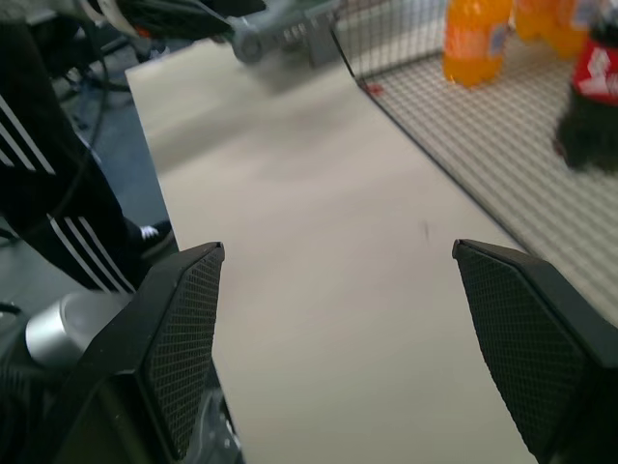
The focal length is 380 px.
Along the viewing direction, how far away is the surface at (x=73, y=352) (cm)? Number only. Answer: 37.0
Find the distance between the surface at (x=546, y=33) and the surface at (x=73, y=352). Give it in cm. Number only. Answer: 59.2
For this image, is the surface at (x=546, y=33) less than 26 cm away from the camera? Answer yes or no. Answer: No.
